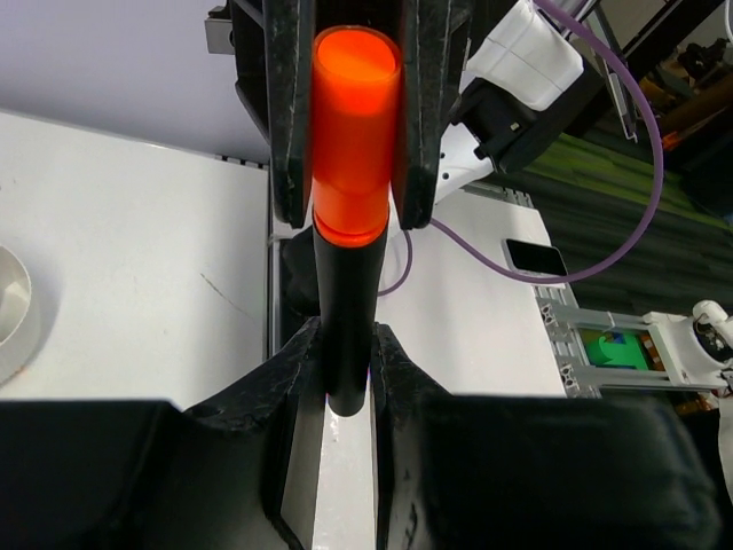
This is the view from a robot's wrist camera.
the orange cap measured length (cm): 4.0
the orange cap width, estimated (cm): 1.4
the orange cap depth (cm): 7.3
